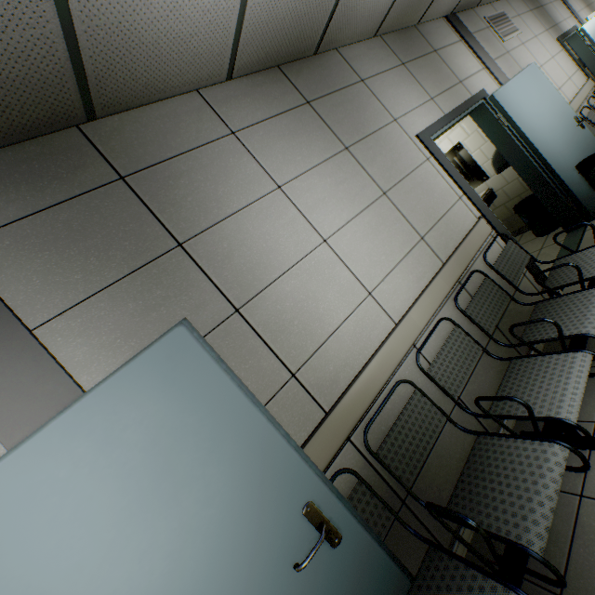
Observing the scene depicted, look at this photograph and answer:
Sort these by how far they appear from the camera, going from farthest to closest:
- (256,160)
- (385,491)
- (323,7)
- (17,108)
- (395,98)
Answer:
(395,98) → (323,7) → (256,160) → (385,491) → (17,108)

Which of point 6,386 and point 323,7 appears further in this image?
point 323,7

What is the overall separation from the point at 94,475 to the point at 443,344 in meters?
2.09

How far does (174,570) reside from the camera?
1.11m

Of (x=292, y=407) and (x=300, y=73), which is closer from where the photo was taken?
(x=292, y=407)

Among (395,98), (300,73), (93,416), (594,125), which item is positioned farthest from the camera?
(594,125)

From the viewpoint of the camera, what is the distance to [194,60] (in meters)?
1.82

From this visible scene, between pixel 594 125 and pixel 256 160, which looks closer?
pixel 256 160

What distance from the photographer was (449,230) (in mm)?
2666

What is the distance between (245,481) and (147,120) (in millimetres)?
2074

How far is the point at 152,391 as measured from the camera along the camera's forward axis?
1.23 meters

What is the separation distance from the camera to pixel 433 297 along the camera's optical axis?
7.41ft

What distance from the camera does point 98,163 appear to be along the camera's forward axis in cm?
163

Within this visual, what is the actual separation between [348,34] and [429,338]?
9.33 feet

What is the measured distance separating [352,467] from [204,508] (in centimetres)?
84

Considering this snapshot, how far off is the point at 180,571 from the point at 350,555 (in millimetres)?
712

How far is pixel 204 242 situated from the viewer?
1732mm

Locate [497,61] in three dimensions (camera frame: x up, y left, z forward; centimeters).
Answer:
(343, -291, 432)

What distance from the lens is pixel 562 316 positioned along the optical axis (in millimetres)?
2070

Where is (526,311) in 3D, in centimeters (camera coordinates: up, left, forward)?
(-13, -211, 274)

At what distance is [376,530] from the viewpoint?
1.51 meters

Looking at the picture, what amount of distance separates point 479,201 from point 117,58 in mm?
3091

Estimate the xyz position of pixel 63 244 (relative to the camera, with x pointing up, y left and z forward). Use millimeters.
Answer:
(260, 1137, 1447)
